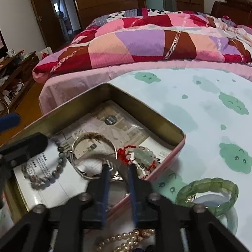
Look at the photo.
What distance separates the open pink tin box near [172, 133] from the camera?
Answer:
17.0 cm
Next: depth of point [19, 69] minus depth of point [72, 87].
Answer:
74.3 cm
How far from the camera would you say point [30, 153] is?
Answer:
9.8 cm
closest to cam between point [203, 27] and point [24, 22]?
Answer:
Point [203, 27]
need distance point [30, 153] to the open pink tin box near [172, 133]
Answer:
14.9 cm
